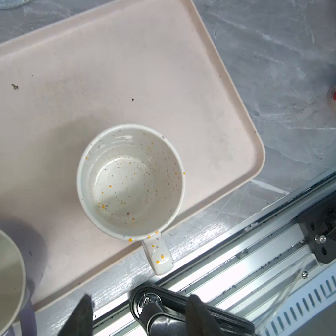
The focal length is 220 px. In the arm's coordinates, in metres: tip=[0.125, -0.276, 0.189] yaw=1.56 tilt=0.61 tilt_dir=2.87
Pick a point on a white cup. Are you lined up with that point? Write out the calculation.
White cup: pixel (131, 180)
Going straight down, the gripper lands at: (111, 246)
Offset right in the picture ≈ 0.021 m
Offset up in the picture ≈ 0.073 m
Picture right, in the arm's axes = (cos(yaw), sin(yaw)) = (cos(1.56), sin(1.56)) = (0.011, 1.000)
Picture up, in the arm's axes = (-sin(yaw), cos(yaw)) = (-1.000, 0.011)
Move = offset right * picture right + offset up * picture up = 0.021 * (0.011, 1.000) + 0.073 * (-1.000, 0.011) = (-0.073, 0.022) m
New position = tip + move = (0.125, -0.276) + (-0.073, 0.022) = (0.052, -0.254) m
Length of the move = sqrt((-0.073)^2 + 0.022^2) = 0.076 m
Lined up (within 0.02 m)? 0.076 >= 0.02, so no
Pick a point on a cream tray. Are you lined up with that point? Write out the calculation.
Cream tray: pixel (53, 90)
Going straight down, the gripper lands at: (111, 246)
Offset right in the picture ≈ -0.072 m
Offset up in the picture ≈ 0.176 m
Picture right, in the arm's axes = (cos(yaw), sin(yaw)) = (cos(1.56), sin(1.56)) = (0.011, 1.000)
Picture up, in the arm's axes = (-sin(yaw), cos(yaw)) = (-1.000, 0.011)
Move = offset right * picture right + offset up * picture up = -0.072 * (0.011, 1.000) + 0.176 * (-1.000, 0.011) = (-0.177, -0.070) m
New position = tip + move = (0.125, -0.276) + (-0.177, -0.070) = (-0.052, -0.346) m
Length of the move = sqrt((-0.177)^2 + (-0.070)^2) = 0.190 m
Lined up (within 0.02 m)? 0.190 >= 0.02, so no
